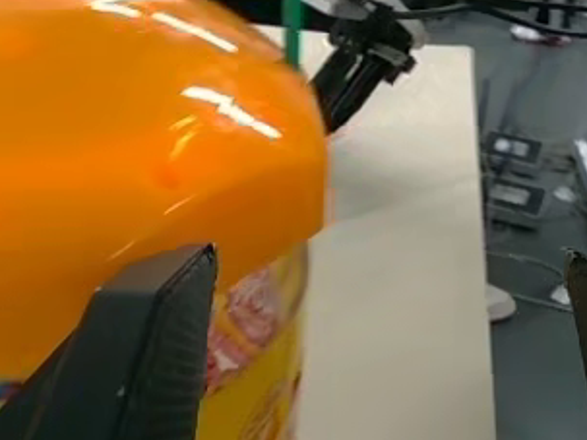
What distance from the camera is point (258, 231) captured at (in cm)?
12.4

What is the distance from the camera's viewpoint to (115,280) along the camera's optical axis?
0.092m

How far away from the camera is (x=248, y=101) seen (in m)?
0.132

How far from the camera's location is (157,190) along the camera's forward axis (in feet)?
0.351

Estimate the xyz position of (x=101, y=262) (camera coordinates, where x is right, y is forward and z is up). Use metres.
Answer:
(-0.025, 0.101, -0.006)

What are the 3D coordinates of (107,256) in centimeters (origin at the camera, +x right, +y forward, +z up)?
(-2.4, 10.1, -0.5)

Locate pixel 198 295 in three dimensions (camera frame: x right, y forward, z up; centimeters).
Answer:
(-1.3, 10.2, -1.0)

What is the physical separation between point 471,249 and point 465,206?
2.11 inches

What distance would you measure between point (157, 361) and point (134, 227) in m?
0.031

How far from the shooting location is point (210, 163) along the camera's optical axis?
0.115 metres

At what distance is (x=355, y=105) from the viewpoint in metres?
0.548

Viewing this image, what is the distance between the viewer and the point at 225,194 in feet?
0.379

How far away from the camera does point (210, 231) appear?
0.373 feet

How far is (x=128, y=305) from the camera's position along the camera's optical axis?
0.267 feet
